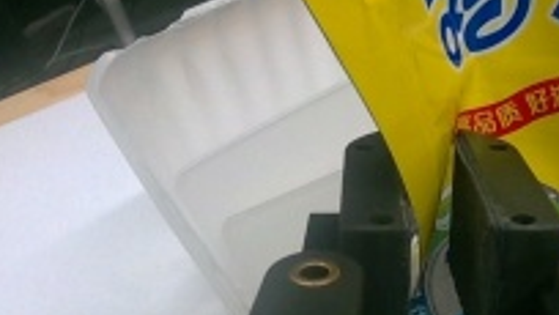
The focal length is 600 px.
Operator: distance point (546, 91) and point (335, 97)
(in centimetres)
Robot: about 15.4 centimetres
Operator: Compute the depth of point (26, 94) in camera coordinates. (in centimetres)
Robot: about 43.3 centimetres
Operator: What depth does the camera see point (453, 143) at? (in centimetres)
Robot: about 9.2 centimetres
